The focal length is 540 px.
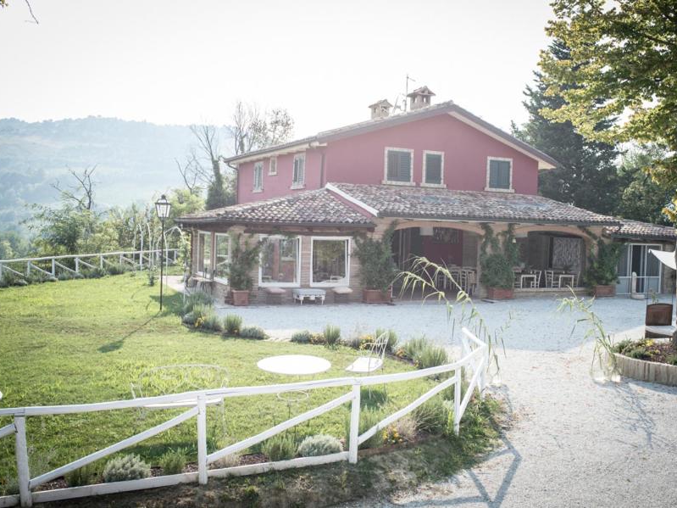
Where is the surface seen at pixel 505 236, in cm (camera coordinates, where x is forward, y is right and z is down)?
(1996, 623, -66)

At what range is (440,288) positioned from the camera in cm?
2277

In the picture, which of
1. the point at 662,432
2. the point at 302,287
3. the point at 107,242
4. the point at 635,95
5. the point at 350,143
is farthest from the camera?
the point at 107,242

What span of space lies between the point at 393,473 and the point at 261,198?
918 inches

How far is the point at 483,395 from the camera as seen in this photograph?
25.3ft

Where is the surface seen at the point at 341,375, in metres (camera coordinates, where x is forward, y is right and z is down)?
(8.96, 0.04, 2.01)

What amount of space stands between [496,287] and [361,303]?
5.38 metres

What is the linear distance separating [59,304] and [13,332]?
4.29m

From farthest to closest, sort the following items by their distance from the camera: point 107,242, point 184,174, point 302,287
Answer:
point 184,174, point 107,242, point 302,287

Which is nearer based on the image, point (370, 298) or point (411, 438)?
point (411, 438)

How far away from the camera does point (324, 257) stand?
18.3 m

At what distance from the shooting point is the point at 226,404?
7402mm

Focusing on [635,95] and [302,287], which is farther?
[302,287]

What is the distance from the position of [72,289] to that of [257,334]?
34.9 feet

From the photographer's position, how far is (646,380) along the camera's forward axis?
912cm

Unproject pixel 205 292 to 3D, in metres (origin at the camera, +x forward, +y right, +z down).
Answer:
(18.98, -4.64, 1.33)

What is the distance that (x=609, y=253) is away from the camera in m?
21.1

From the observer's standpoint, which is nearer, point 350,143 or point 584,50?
point 584,50

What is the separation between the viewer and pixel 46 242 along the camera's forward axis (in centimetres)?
3006

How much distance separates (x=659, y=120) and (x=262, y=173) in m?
20.3

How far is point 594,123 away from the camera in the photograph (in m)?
12.0

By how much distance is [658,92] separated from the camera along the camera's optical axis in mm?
10136

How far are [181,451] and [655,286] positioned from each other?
23.2 metres
